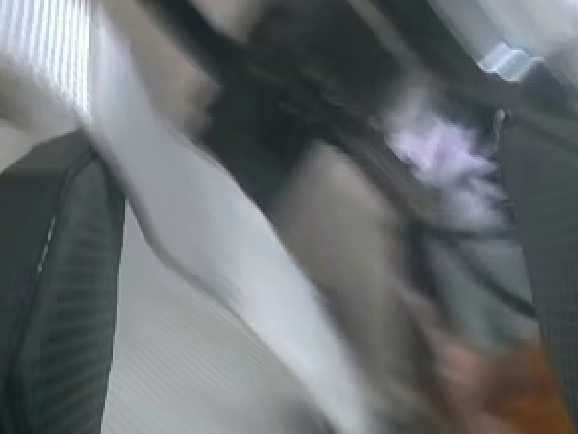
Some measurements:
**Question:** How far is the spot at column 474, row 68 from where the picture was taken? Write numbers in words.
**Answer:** Eight inches.

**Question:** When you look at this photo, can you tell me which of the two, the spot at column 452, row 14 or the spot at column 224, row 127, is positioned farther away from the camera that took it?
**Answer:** The spot at column 224, row 127.

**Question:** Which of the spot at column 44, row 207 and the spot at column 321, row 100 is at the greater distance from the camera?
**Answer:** The spot at column 321, row 100.

